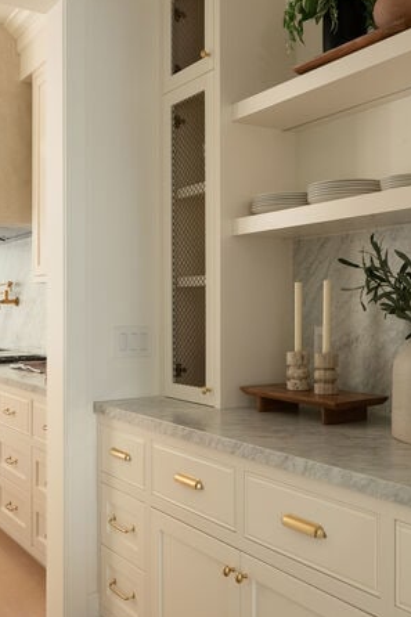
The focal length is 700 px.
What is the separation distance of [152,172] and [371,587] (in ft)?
5.79

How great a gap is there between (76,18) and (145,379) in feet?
4.42

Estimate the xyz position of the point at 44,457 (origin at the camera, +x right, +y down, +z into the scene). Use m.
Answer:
(-0.69, 0.64, 3.09)

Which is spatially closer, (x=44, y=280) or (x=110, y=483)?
(x=110, y=483)

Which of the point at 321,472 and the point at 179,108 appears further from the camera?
the point at 179,108

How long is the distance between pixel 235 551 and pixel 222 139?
135cm

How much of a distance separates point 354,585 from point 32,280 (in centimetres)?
343

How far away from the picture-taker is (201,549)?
1.97 metres

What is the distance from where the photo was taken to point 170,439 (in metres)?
2.12

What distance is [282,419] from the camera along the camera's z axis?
2159mm

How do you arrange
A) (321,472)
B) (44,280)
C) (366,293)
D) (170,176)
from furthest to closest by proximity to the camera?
1. (44,280)
2. (170,176)
3. (366,293)
4. (321,472)

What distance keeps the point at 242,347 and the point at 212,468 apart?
0.64 m

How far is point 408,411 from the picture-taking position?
5.81ft

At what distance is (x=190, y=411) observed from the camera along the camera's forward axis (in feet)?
7.69

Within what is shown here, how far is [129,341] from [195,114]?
877mm

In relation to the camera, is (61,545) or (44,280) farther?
(44,280)

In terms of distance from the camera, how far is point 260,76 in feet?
8.16

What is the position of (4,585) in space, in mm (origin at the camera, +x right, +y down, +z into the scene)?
(-867, 1201, 3115)

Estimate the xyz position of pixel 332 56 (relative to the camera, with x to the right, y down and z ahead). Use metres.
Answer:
(0.37, -0.74, 2.02)

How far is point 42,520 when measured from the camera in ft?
10.3

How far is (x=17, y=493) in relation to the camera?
11.1ft

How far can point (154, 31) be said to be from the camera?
2.70 m

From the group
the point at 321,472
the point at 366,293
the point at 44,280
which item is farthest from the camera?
the point at 44,280
